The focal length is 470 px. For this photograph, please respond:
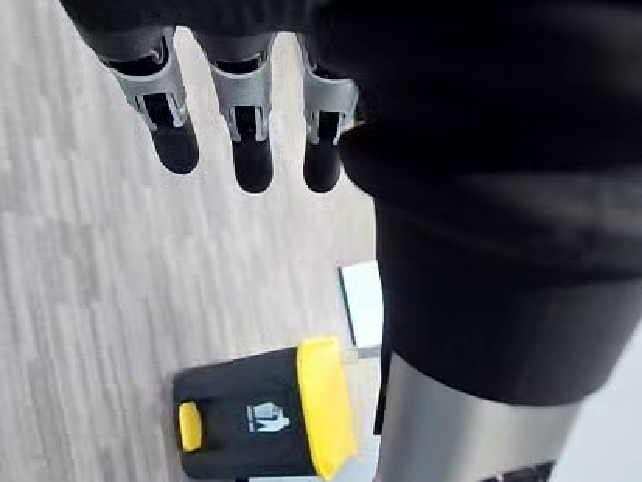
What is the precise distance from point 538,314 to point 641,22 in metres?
0.031

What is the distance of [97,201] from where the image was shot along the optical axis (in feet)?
3.209

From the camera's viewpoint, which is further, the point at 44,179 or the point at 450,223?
the point at 44,179

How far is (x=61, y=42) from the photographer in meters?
0.974

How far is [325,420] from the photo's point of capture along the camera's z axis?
1.270 m

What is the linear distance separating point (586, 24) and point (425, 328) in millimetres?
38

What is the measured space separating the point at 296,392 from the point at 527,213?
1.187 meters

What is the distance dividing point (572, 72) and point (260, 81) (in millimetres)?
127

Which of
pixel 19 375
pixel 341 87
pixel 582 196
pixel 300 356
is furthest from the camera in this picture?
pixel 300 356

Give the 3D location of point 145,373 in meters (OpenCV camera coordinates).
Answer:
(-0.367, 0.280, 1.005)

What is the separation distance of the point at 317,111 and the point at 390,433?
122 millimetres

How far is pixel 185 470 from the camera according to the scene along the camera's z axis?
3.491 feet

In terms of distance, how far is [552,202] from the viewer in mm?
48

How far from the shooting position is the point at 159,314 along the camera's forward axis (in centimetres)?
108.0

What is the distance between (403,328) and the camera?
6.2 centimetres

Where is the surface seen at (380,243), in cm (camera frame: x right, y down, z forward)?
(0.8, 0.0, 6.4)

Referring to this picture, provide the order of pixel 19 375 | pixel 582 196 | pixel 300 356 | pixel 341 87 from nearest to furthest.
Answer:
pixel 582 196 < pixel 341 87 < pixel 19 375 < pixel 300 356

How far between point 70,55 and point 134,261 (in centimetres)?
43.6

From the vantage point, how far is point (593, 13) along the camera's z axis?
4.3 cm

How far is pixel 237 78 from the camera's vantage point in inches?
6.01

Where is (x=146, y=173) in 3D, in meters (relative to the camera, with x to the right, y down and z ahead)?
(-0.408, -0.159, 1.135)

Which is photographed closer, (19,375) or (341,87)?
(341,87)

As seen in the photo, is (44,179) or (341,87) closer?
(341,87)
